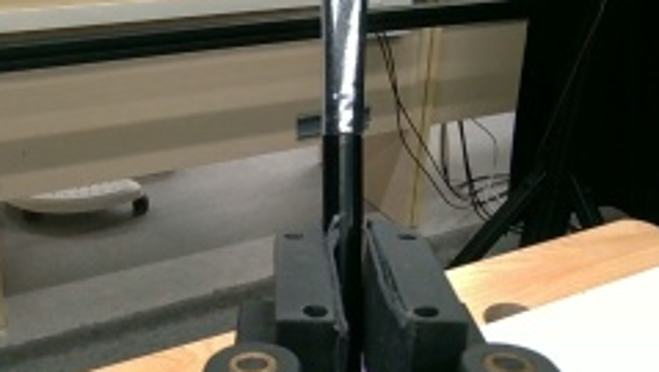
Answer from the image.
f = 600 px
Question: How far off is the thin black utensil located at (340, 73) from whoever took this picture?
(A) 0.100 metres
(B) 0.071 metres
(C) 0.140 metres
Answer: A

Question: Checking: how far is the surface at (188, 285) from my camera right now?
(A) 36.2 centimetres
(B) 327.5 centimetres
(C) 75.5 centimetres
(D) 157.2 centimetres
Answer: D

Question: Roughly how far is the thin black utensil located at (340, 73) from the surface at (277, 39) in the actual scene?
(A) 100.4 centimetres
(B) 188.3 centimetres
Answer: A

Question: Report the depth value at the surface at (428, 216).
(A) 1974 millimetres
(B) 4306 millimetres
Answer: A

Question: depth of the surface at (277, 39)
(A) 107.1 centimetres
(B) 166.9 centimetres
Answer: A

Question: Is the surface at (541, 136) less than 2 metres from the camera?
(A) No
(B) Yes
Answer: B

